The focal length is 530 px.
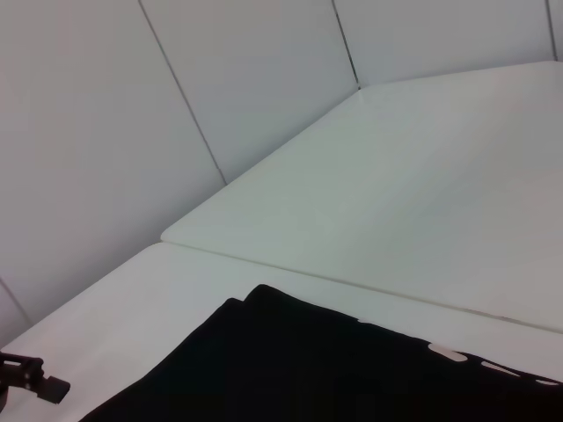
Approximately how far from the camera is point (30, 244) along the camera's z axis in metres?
0.78

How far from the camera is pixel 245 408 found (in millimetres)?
437

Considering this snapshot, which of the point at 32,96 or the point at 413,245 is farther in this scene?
the point at 32,96

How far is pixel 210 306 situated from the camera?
606 millimetres

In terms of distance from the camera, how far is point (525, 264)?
468mm

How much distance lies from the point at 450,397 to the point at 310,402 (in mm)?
106

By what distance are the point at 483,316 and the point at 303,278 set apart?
206 mm

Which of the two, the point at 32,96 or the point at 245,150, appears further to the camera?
the point at 245,150

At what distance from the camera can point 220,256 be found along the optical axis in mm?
713

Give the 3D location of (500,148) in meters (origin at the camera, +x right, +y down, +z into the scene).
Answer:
(0.270, -0.081, 0.676)

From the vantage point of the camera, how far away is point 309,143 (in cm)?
98.0

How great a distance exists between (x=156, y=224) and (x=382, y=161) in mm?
394

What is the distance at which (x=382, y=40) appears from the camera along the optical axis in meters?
1.05

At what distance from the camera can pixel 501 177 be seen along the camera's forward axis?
614mm

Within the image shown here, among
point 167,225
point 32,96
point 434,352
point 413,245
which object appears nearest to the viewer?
point 434,352

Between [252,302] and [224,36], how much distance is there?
0.55 metres

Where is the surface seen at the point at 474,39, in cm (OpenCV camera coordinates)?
(32.4, -29.9, 92.8)

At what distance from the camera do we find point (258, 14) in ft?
3.19

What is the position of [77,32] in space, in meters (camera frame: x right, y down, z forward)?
(-0.303, -0.262, 0.780)

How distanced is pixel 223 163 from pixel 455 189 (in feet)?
1.55

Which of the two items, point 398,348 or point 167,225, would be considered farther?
point 167,225

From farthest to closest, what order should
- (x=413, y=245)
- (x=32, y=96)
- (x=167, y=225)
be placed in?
(x=167, y=225)
(x=32, y=96)
(x=413, y=245)

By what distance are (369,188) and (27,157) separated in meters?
0.48
